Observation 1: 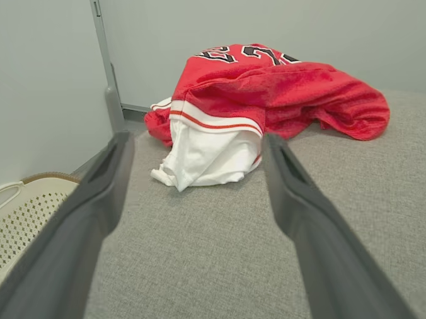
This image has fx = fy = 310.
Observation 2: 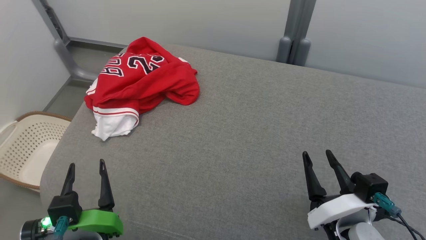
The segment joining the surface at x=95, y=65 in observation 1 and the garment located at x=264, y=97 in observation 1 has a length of 23 inches.
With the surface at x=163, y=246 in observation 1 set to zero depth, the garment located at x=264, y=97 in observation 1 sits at 2 inches.
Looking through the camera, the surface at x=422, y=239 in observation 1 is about 10 inches away.
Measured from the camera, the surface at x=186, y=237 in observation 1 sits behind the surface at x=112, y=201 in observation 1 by 7 inches.
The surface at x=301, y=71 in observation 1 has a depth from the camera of 14 inches.
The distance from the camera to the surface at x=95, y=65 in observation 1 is 29 inches.
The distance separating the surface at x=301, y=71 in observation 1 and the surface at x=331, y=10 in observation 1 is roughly 18 inches.
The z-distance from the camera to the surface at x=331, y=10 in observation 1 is 28 inches.
